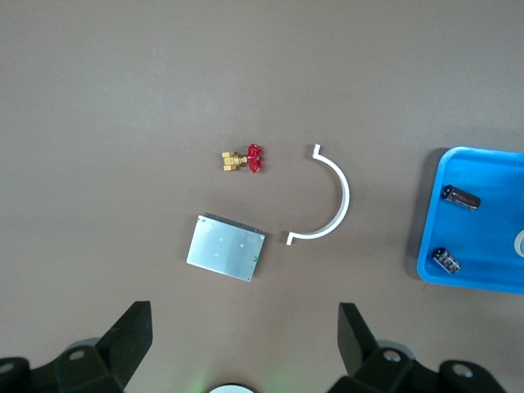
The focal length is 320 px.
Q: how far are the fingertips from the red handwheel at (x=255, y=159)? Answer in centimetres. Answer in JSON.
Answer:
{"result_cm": 42.6}
